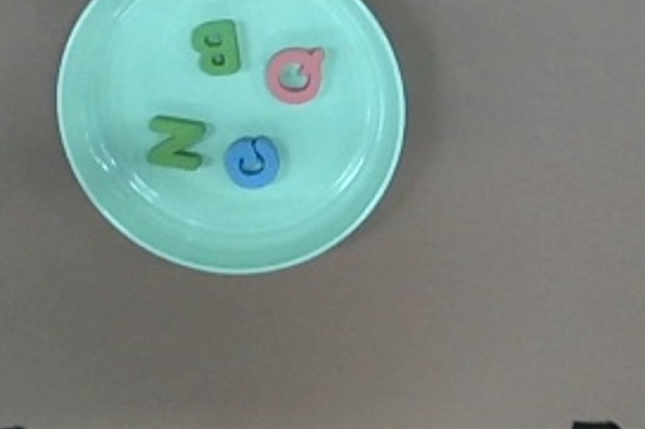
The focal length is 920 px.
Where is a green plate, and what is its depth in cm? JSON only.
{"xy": [231, 86], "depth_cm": 54.0}
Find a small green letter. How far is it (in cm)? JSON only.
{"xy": [216, 39], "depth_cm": 53.2}
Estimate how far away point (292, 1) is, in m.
0.524
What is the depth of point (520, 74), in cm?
53.5
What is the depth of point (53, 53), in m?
0.542
